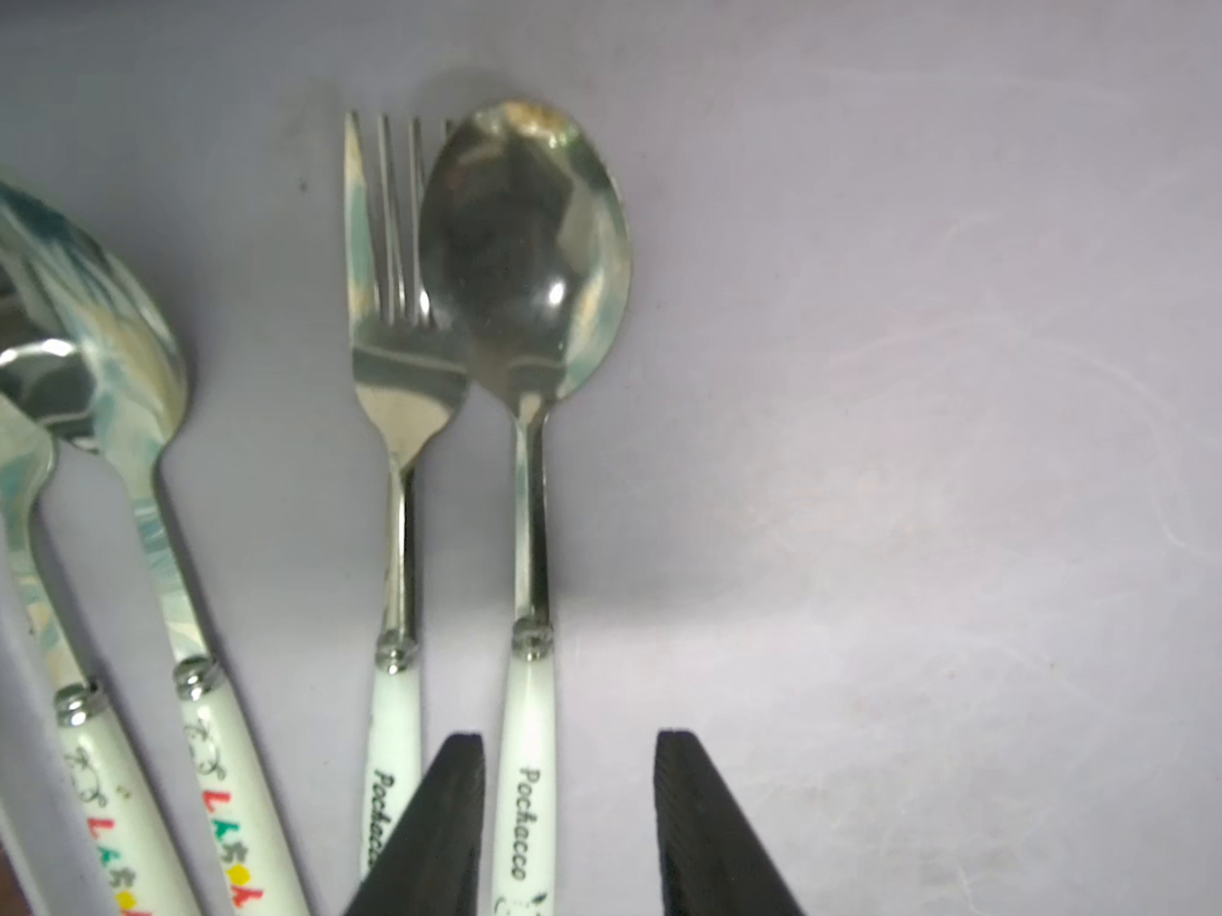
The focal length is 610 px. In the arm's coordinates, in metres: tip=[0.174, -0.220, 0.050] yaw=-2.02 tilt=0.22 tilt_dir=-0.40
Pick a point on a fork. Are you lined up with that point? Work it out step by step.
Fork: pixel (396, 380)
Spot straight below the gripper: (569, 617)
Error right in the image ≈ -0.034 m
Error up in the image ≈ 0.049 m
Image right, in the arm's axes = (cos(yaw), sin(yaw)) = (cos(-2.02), sin(-2.02)) = (-0.434, -0.901)
Image up, in the arm's axes = (-sin(yaw), cos(yaw)) = (0.901, -0.434)
Move = error right · image right + error up · image up = -0.034 · (-0.434, -0.901) + 0.049 · (0.901, -0.434) = (0.059, 0.009) m
Target = tip + move = (0.174, -0.220) + (0.059, 0.009) = (0.233, -0.211) m
Distance to move = √(0.059² + 0.009²) = 0.060 m
Lined up (within 0.02 m)? 0.060 ≥ 0.02, so no
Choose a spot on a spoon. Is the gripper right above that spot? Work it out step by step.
Spoon: pixel (527, 249)
Spot straight below the gripper: (569, 617)
Error right in the image ≈ -0.007 m
Error up in the image ≈ 0.072 m
Image right, in the arm's axes = (cos(yaw), sin(yaw)) = (cos(-2.02), sin(-2.02)) = (-0.434, -0.901)
Image up, in the arm's axes = (-sin(yaw), cos(yaw)) = (0.901, -0.434)
Move = error right · image right + error up · image up = -0.007 · (-0.434, -0.901) + 0.072 · (0.901, -0.434) = (0.068, -0.025) m
Target = tip + move = (0.174, -0.220) + (0.068, -0.025) = (0.242, -0.245) m
Distance to move = √(0.068² + (-0.025)²) = 0.072 m
Lined up (within 0.02 m)? 0.072 ≥ 0.02, so no
